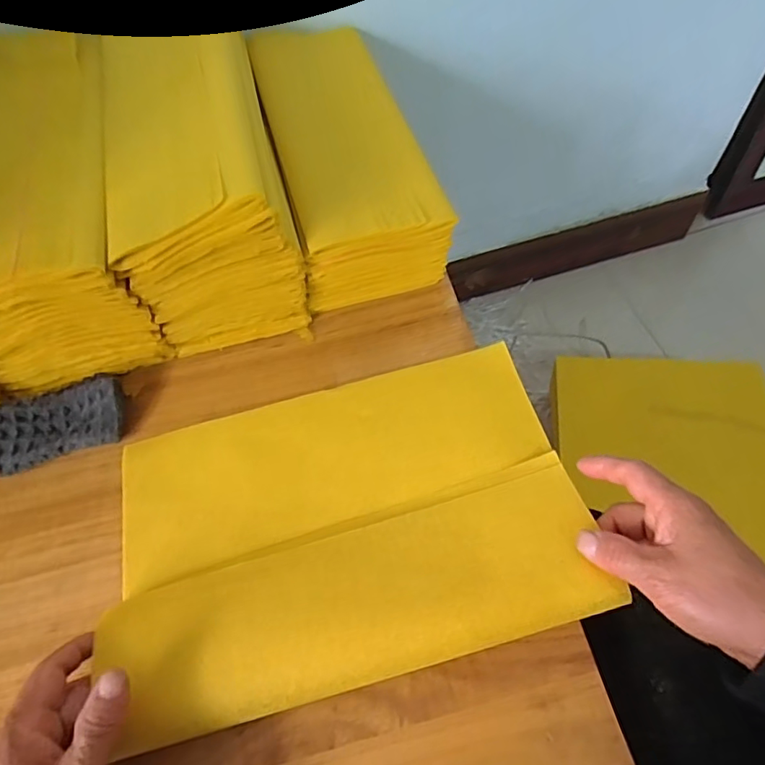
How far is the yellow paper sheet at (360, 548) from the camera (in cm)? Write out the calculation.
Opposite edges: (92, 667), (592, 518)
Real size ~ 36.1 cm
Apparent size = sqrt((592 - 92)**2 + (667 - 518)**2) = 522 px
Focal length ~ 540 px
Distance = focal length * real size / apparent size = 540 * 36.1 / 522 = 37.3 cm
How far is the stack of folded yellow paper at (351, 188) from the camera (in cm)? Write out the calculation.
Opposite edges: (327, 30), (391, 297)
Real size ~ 26.1 cm
Apparent size = sqrt((391 - 327)**2 + (297 - 30)**2) = 275 px
Distance = focal length * real size / apparent size = 540 * 26.1 / 275 = 51.3 cm
